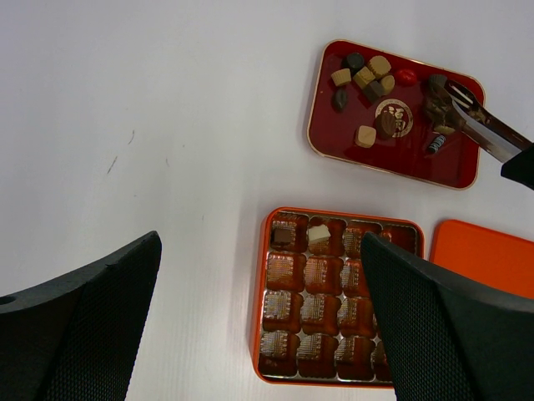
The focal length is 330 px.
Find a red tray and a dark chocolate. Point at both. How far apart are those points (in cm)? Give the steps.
Red tray: pixel (453, 167), depth ≈ 44.9 cm
Dark chocolate: pixel (340, 99), depth ≈ 43.0 cm
Difference across the image ≈ 18.3 cm
Depth difference = 44.9 - 43.0 = 1.9 cm
Distance = sqrt(difference across the image^2 + depth difference^2) = sqrt(18.3^2 + 1.9^2) = 18.4 cm
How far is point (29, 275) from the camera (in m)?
0.362
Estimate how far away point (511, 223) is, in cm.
44.8
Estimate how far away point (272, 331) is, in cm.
37.6
